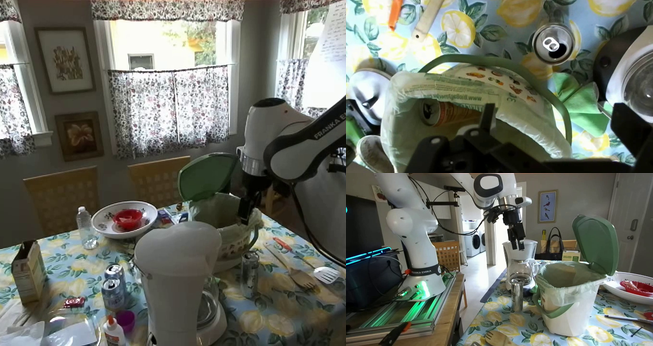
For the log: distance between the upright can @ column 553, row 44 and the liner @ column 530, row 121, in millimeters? approximately 105 mm
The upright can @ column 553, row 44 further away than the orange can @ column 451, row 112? no
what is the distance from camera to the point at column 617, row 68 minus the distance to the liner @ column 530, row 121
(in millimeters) approximately 83 mm
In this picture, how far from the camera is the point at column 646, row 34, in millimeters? approximately 350 mm
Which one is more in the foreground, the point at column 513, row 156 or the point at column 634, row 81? the point at column 513, row 156
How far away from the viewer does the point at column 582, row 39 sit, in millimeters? approximately 403 mm
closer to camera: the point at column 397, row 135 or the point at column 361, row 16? the point at column 397, row 135
